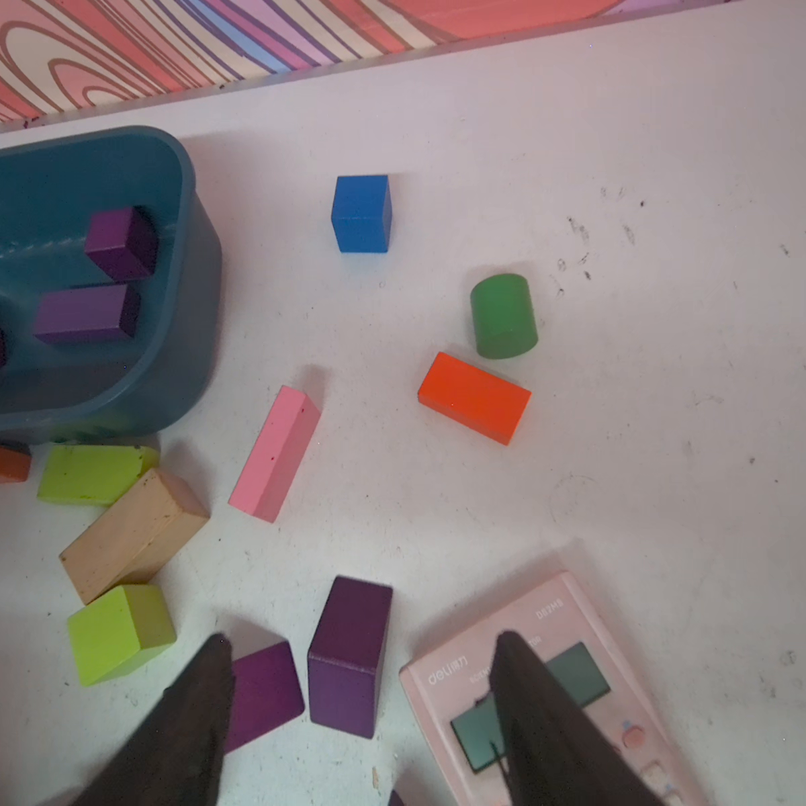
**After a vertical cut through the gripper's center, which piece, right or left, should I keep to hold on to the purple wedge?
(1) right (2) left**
(2)

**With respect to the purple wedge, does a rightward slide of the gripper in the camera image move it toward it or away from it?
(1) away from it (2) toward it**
(1)

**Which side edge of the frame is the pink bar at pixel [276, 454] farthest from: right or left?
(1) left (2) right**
(2)

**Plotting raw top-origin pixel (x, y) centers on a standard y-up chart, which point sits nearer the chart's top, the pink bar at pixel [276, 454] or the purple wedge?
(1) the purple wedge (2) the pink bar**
(1)

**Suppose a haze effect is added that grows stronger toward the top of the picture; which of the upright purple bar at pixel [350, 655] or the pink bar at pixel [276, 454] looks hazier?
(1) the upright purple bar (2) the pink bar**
(2)

